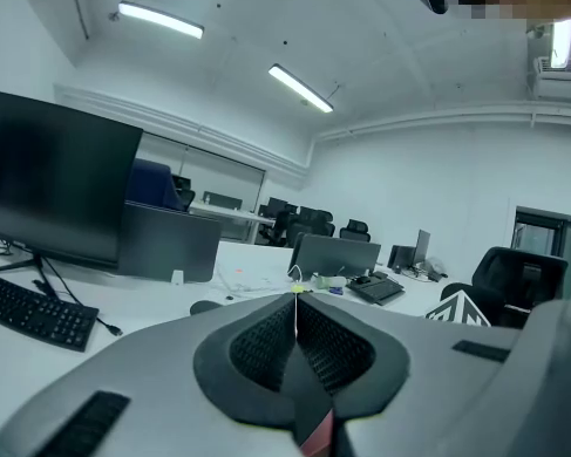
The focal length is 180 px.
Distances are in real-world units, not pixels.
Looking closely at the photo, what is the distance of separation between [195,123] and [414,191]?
11.808ft

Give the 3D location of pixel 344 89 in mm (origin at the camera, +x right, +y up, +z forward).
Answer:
(1006, 2389, 2397)

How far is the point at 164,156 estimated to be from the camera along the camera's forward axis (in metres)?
2.838

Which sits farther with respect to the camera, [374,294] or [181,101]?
[181,101]

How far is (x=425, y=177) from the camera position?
208.1 centimetres

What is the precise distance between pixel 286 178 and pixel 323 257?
3.540m

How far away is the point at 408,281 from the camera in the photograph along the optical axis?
1.272m

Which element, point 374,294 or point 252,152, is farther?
point 252,152

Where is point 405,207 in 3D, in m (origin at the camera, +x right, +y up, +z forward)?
(1.800, 0.273, 2.324)

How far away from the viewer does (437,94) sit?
171.3 cm

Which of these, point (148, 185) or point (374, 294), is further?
point (148, 185)

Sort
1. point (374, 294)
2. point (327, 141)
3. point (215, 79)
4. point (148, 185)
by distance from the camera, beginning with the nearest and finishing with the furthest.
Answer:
1. point (374, 294)
2. point (148, 185)
3. point (215, 79)
4. point (327, 141)

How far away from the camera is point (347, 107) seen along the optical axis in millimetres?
2843

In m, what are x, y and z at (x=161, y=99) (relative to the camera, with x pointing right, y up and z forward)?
(-2.261, 2.217, 2.277)

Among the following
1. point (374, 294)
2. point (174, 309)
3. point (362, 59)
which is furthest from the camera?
point (362, 59)

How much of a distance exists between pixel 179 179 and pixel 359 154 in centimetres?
309.8

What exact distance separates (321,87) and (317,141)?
4.247ft

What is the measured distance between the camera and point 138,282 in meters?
0.495

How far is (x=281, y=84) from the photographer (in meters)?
2.656

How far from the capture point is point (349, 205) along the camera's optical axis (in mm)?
3154

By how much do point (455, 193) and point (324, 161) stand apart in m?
2.725

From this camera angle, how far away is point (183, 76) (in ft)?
7.552

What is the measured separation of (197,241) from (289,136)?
3890 mm
